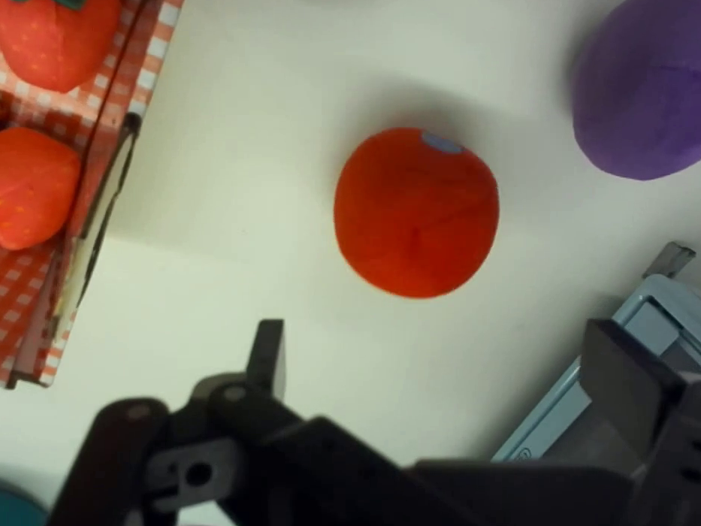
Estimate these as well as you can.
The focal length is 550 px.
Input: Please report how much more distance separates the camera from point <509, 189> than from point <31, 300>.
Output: 4.9cm
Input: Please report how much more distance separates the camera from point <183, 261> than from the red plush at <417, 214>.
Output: 7.9cm
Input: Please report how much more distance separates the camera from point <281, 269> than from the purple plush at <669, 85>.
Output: 9.3cm
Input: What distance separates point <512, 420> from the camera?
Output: 38.3cm
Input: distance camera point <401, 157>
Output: 23.7cm
